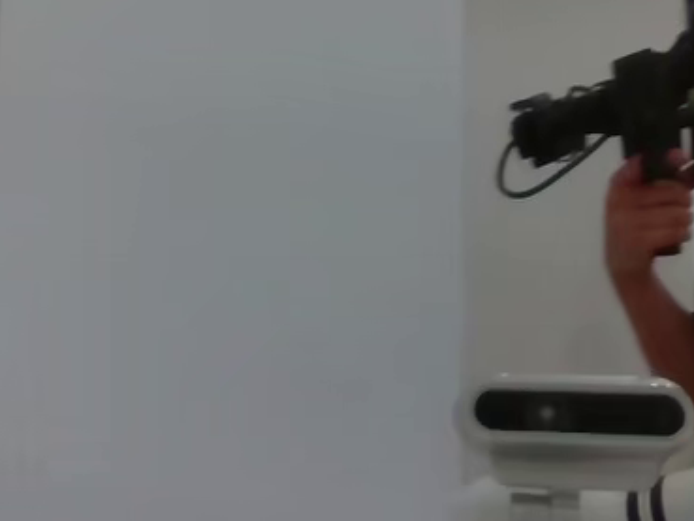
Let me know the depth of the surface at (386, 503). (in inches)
33.0 inches

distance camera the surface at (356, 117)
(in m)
0.888 meters

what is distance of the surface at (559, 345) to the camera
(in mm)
1798 millimeters

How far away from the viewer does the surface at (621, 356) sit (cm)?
180.6 centimeters

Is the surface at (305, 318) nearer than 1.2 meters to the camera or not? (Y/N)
Y

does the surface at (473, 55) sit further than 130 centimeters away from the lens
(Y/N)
Y

